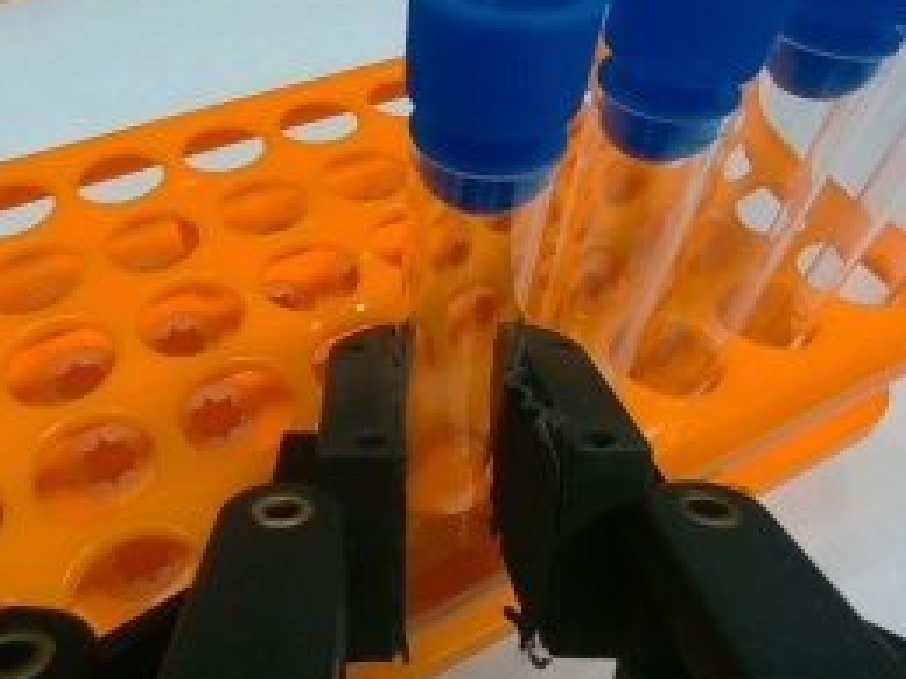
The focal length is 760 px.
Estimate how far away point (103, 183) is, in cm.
16.3
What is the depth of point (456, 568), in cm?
9.2
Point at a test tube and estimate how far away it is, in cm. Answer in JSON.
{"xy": [494, 169], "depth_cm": 6.0}
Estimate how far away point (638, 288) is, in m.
0.084
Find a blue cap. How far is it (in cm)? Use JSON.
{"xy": [484, 78], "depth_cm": 5.4}
